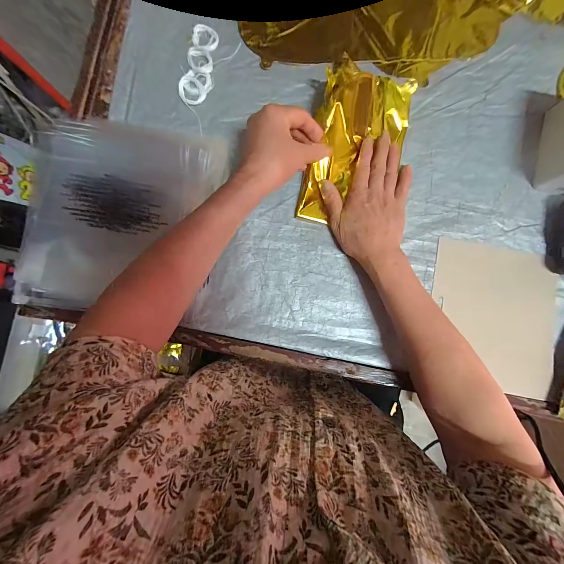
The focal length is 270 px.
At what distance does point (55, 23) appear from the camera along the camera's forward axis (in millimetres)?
464

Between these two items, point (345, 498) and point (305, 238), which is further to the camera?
point (305, 238)

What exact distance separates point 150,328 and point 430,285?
0.353 m

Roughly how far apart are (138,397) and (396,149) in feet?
1.397

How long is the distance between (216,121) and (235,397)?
377 millimetres

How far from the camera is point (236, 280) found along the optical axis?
14.51 inches

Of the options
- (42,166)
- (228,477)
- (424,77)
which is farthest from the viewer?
(424,77)

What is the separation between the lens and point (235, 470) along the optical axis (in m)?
0.197

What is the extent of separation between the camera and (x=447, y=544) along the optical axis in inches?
7.39

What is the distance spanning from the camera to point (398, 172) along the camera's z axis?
1.231 feet

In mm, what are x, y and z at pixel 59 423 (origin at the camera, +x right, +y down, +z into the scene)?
(-143, 90, 170)

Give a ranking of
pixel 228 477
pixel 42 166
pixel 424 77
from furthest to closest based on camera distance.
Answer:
pixel 424 77, pixel 42 166, pixel 228 477

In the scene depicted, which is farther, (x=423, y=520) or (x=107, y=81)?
(x=107, y=81)

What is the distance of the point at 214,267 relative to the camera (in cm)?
36.8

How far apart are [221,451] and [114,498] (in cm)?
7.8

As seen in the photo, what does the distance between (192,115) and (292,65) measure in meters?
0.164

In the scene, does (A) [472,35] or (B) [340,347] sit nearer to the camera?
(B) [340,347]

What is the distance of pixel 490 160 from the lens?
14.92 inches

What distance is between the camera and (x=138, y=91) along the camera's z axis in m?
0.389

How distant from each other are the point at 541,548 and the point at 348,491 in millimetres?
131

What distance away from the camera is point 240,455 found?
0.685ft

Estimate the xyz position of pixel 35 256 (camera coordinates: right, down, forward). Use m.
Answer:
(-0.329, -0.034, 0.354)

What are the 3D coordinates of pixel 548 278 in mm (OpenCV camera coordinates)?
(362, -5, 362)
